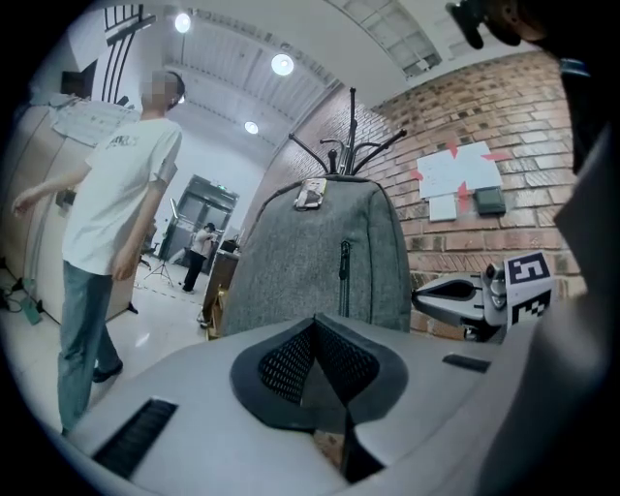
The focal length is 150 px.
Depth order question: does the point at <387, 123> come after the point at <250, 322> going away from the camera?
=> Yes
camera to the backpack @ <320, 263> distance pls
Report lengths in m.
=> 0.175 m
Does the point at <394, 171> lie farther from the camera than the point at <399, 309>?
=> Yes
